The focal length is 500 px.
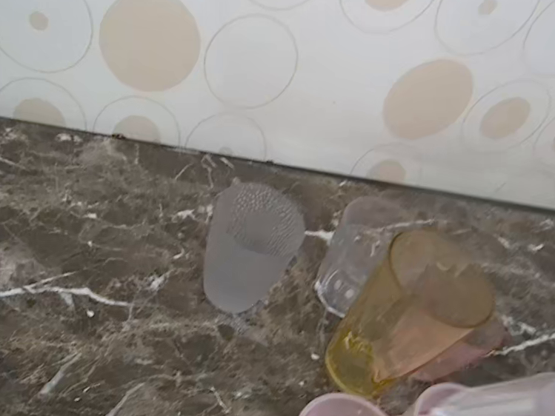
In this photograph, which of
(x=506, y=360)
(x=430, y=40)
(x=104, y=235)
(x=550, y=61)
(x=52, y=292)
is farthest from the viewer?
(x=550, y=61)

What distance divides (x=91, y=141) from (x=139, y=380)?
270 mm

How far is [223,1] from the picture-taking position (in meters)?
0.519

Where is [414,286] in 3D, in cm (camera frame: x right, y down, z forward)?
(10.7, 6.1, 41.4)

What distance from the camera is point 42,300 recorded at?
0.400 meters

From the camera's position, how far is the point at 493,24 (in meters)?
0.589

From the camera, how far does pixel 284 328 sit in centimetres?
47.0

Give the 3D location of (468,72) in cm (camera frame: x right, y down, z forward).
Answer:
(21.5, -14.2, 62.6)

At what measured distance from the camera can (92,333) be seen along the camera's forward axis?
397 millimetres

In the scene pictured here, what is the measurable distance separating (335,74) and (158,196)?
0.242 metres

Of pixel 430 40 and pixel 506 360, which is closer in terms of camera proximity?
pixel 506 360

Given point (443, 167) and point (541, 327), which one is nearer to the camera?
point (541, 327)

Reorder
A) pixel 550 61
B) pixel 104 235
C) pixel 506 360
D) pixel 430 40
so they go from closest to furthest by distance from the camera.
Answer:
pixel 104 235, pixel 506 360, pixel 430 40, pixel 550 61

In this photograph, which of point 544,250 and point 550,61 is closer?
point 550,61

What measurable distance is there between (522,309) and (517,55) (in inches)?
10.63

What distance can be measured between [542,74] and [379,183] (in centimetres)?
21.3

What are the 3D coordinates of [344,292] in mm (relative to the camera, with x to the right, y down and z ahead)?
(64, 82, 507)

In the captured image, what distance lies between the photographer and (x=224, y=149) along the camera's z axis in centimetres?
63.8

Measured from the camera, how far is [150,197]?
52.0cm

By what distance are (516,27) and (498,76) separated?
0.057 metres

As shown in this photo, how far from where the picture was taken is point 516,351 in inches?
21.85

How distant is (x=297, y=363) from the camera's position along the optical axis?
1.478 ft

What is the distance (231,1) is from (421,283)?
31.7cm
